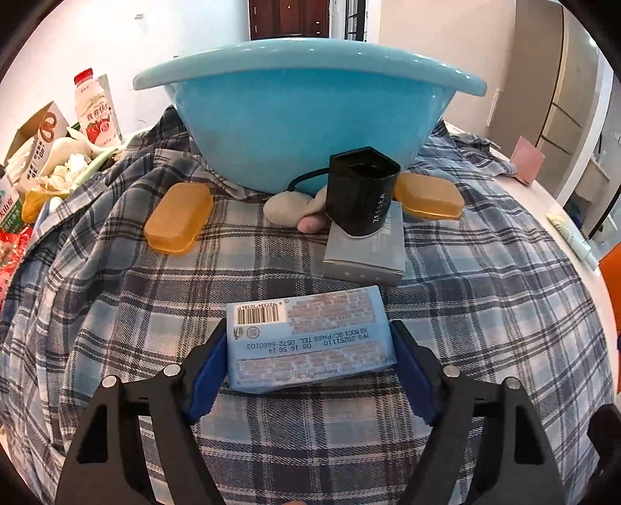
Input: Work out how far the basin at (x=307, y=124) is from the camera's viewpoint.
Output: 11.0cm
Input: Which has more distance from the camera: the blue pack at (x=309, y=342) or the point at (x=419, y=157)?
Output: the point at (x=419, y=157)
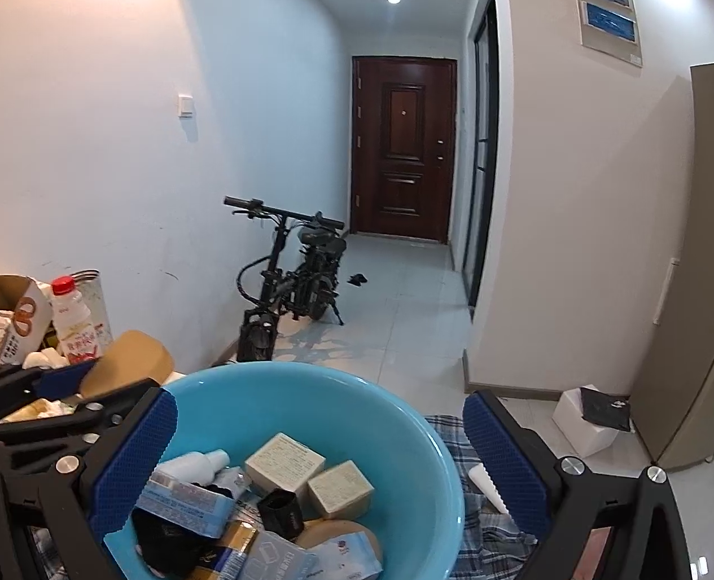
Input: Work out how far the plaid cloth at (x=483, y=535) is from the camera's viewpoint.
Output: 27.6cm
Input: Which has more distance from the camera: the lid at (x=134, y=355) or the point at (x=558, y=409)?
Output: the point at (x=558, y=409)
